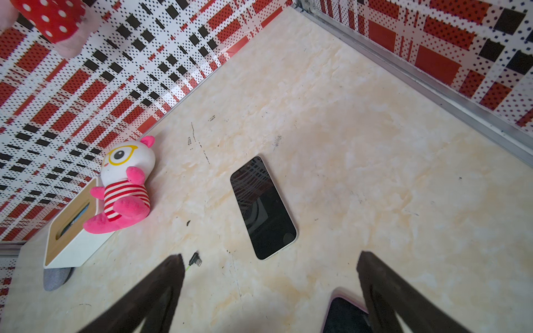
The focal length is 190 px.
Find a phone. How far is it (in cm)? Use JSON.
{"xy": [269, 223], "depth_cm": 28.3}
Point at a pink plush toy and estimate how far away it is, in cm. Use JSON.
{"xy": [128, 163], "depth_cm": 40.1}
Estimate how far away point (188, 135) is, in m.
0.467
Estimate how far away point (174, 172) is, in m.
0.437
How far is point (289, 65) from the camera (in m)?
0.401
